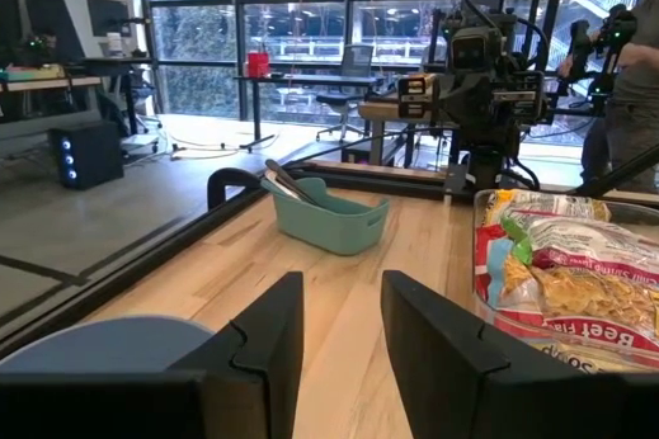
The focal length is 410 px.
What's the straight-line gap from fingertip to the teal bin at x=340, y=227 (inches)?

15 in

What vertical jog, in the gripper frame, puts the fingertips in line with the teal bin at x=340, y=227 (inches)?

down: 5 in

